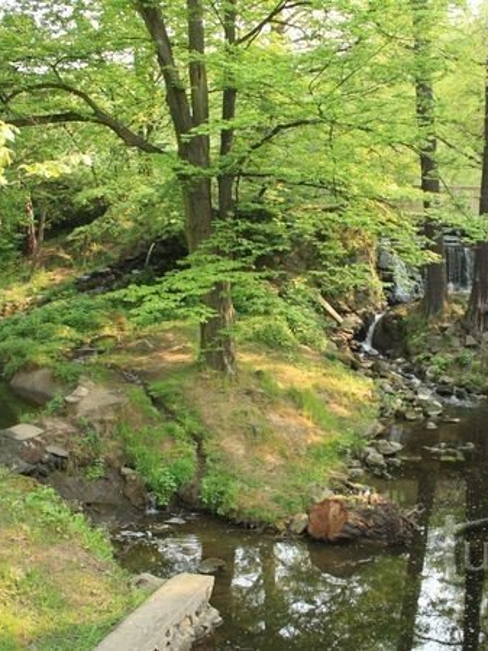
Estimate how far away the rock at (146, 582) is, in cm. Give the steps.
Endpoints: (133, 576), (160, 586)
Actual size ≈ 25.5 cm
Size in the image = √((160 − 133)² + (586 − 576)²) = 29 px
Focal length ≈ 700 px
Distance = focal length × actual size ÷ size in the image = 700 × 25.5 ÷ 29 = 615.5 cm
